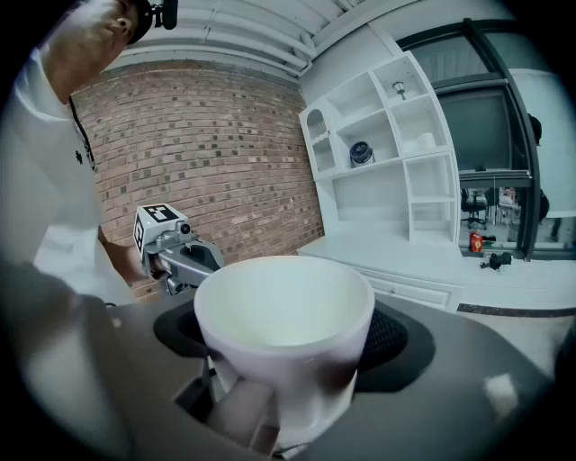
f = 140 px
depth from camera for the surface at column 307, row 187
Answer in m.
That's 1.284 m.

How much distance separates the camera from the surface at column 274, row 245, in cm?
The depth is 107.5 cm.

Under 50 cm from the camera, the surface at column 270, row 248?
No

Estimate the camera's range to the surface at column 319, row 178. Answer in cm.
The depth is 110.8 cm.

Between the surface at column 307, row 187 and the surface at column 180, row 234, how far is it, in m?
Approximately 1.212 m.

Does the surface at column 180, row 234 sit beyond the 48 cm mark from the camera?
No

